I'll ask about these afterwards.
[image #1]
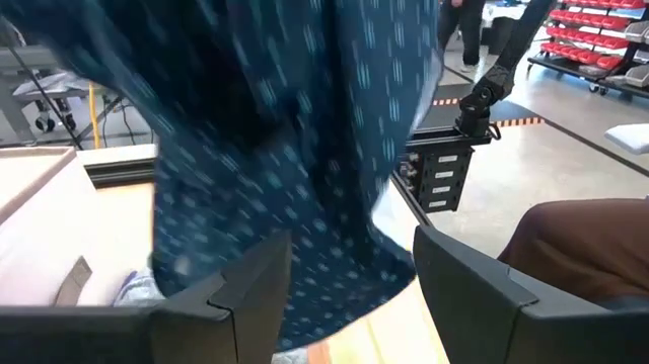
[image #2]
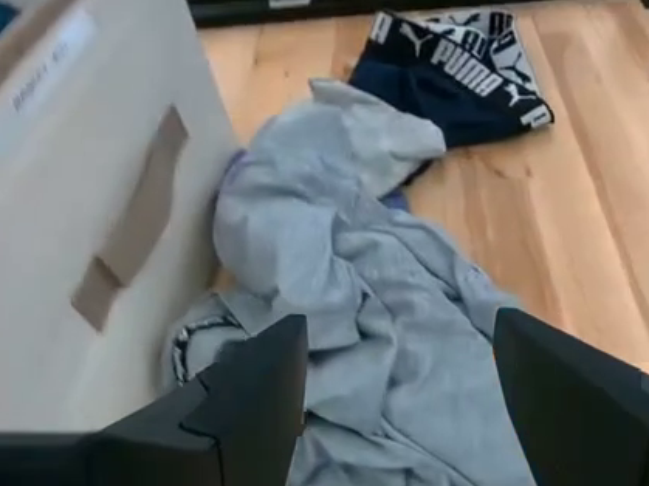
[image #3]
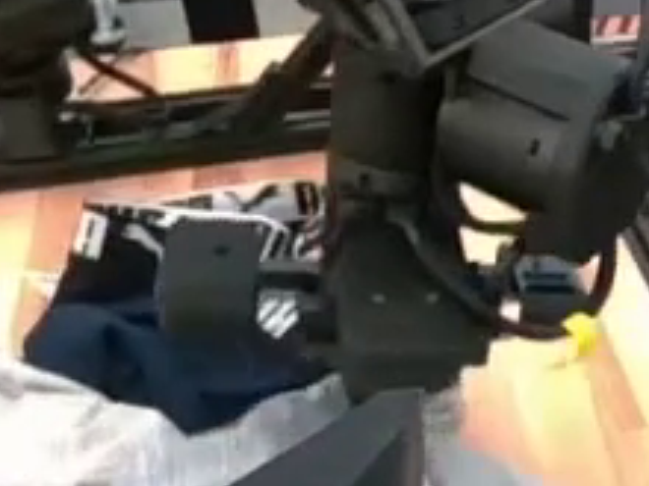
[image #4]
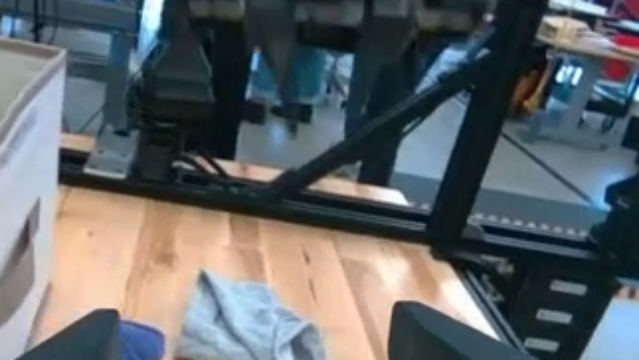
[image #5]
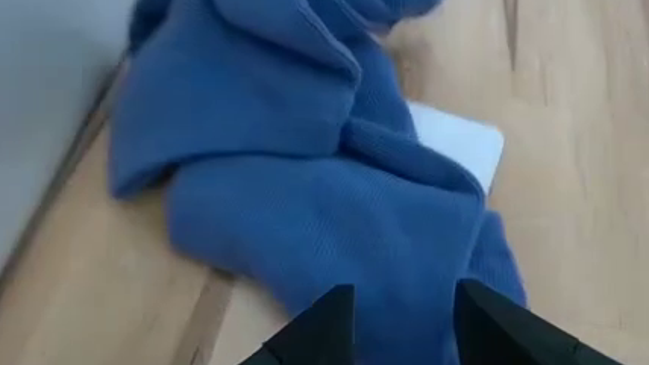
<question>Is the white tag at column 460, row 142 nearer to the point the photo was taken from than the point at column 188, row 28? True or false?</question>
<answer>false</answer>
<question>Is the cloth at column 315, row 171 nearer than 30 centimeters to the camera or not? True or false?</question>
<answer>true</answer>
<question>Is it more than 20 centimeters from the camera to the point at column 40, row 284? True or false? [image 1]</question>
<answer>true</answer>
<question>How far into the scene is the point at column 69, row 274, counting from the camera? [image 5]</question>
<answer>14.0 centimeters</answer>
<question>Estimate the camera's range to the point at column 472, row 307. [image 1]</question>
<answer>7.2 centimeters</answer>
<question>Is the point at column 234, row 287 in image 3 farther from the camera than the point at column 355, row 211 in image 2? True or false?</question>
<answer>true</answer>
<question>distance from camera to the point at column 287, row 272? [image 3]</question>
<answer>43.4 centimeters</answer>
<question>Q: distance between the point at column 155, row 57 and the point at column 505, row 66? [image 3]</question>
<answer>57.4 centimeters</answer>
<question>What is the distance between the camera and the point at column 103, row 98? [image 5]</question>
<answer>17.1 centimeters</answer>
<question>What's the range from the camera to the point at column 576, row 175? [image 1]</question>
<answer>229.1 centimeters</answer>
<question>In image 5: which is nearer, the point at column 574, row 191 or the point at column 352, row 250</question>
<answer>the point at column 352, row 250</answer>
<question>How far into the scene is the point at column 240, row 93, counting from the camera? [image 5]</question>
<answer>13.2 centimeters</answer>
